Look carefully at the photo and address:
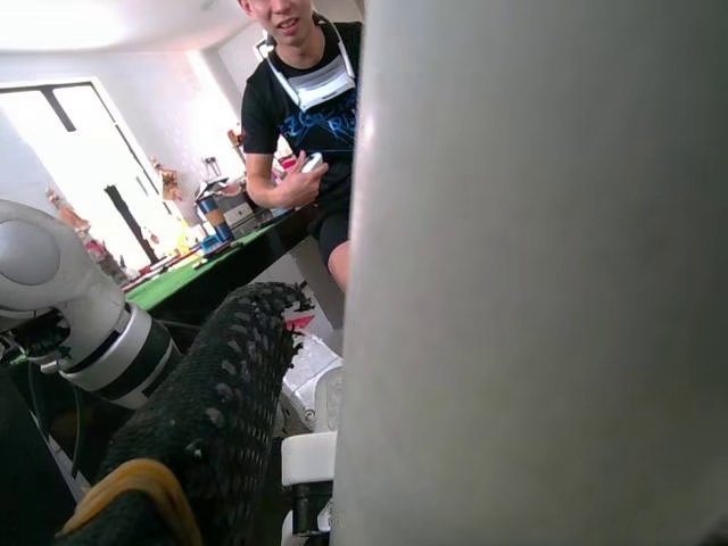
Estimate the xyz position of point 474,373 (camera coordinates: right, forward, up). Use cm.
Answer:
(1.0, 4.3, -1.0)

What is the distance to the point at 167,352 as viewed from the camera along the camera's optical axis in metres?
0.347

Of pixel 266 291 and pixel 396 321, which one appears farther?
pixel 266 291

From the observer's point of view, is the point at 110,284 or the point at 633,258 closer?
the point at 633,258

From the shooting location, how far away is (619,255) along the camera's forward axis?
0.127ft

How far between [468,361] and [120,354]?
0.341 meters

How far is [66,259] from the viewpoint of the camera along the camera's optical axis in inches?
11.97

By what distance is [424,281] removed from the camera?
4.6 centimetres

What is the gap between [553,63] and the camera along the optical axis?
0.128ft

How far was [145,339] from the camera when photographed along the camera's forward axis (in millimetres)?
337

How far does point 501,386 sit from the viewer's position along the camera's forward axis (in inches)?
1.66

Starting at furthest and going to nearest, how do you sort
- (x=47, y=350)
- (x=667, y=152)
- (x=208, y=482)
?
(x=47, y=350) > (x=208, y=482) > (x=667, y=152)

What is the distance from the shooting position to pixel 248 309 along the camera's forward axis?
7.8 cm

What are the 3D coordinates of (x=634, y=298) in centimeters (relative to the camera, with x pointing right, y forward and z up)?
(2.3, 3.9, -0.3)

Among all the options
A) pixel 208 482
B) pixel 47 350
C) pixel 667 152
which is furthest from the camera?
pixel 47 350

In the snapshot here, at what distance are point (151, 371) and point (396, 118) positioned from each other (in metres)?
0.348

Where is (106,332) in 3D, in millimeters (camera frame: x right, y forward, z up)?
(-181, 323, -45)

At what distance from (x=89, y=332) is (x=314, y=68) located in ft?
2.916

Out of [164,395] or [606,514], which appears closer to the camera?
[606,514]

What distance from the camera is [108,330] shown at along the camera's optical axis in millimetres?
324

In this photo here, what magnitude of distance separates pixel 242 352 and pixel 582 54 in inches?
2.33

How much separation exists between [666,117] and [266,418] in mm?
64

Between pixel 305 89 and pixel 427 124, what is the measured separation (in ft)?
3.619
